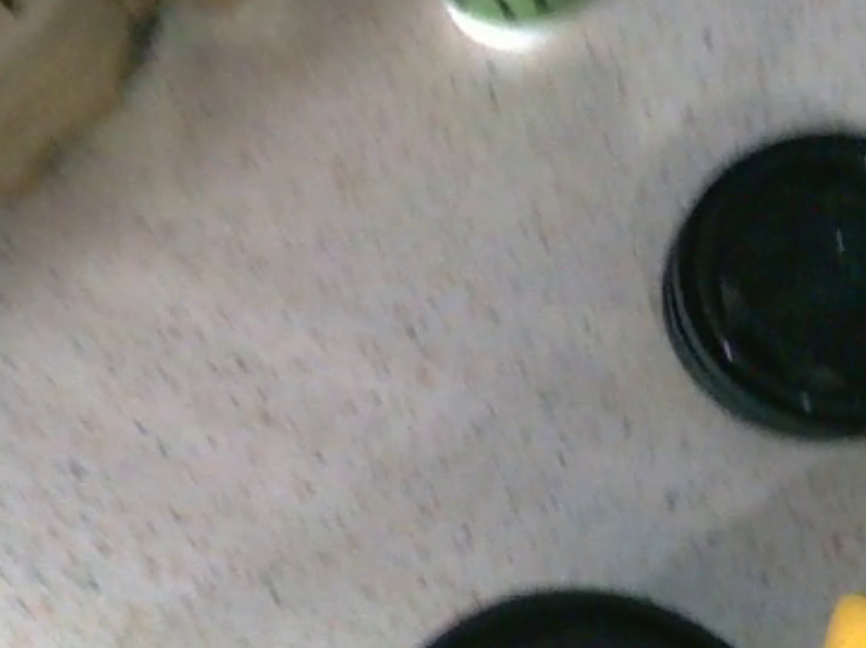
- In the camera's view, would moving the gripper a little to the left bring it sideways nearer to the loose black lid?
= no
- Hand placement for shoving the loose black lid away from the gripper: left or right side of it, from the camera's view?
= left
